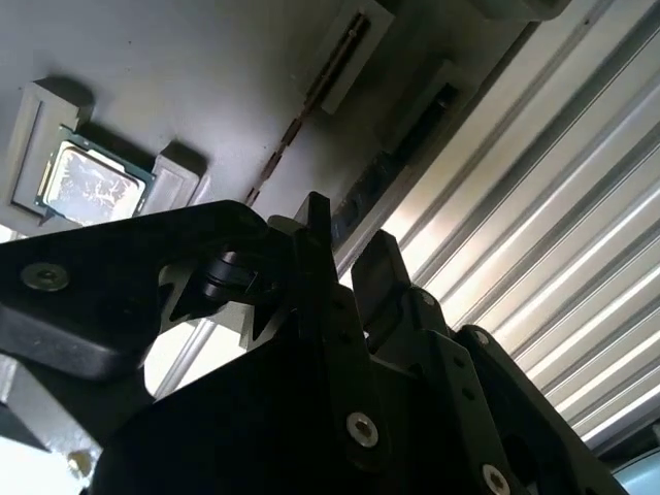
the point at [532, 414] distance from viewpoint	9.1 cm.
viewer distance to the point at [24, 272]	6.7 cm.
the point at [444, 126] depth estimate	13.7 cm.
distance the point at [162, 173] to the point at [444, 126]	10.6 cm.
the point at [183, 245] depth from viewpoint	9.0 cm.
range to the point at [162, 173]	15.7 cm.
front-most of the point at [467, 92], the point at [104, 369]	The point at [104, 369].
